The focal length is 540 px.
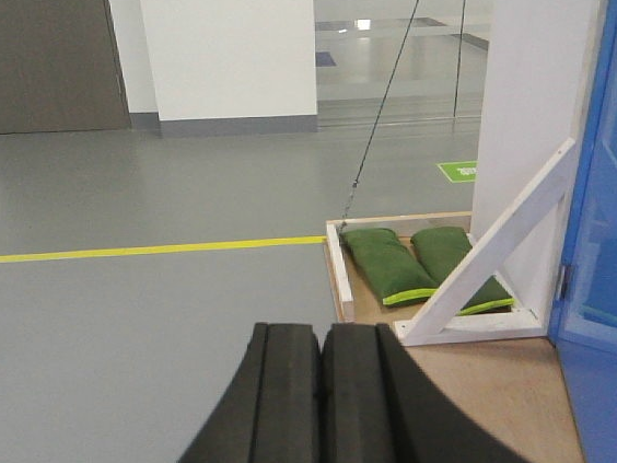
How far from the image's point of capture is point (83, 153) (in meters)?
3.107

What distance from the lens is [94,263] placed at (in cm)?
198.7

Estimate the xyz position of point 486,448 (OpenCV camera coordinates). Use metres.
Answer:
(0.026, 0.031, 0.078)

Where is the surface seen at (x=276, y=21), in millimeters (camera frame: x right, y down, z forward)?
(-182, -1188, 3044)

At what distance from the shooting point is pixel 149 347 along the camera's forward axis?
5.062ft

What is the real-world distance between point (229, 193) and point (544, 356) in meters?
1.556

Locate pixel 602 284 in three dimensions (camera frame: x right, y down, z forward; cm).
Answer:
(60.6, 10.8, 111.3)

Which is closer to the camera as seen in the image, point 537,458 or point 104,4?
point 537,458

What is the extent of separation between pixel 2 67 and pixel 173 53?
1104 mm

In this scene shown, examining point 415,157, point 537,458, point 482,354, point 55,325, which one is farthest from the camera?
point 415,157

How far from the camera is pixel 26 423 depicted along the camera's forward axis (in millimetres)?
1316

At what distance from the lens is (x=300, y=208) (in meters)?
2.332

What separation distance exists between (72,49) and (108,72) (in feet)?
0.769

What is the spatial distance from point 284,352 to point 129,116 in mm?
3650

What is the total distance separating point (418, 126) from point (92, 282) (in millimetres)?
2194

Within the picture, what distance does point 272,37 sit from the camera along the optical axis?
3082mm

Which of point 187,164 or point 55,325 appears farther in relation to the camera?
point 187,164

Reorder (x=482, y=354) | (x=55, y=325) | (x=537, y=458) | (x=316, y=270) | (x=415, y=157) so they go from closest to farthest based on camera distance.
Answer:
(x=537, y=458), (x=482, y=354), (x=55, y=325), (x=316, y=270), (x=415, y=157)

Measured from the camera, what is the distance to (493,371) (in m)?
1.366

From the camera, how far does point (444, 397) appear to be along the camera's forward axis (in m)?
0.093

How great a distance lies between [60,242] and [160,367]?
939mm

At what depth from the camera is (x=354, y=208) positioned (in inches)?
91.99
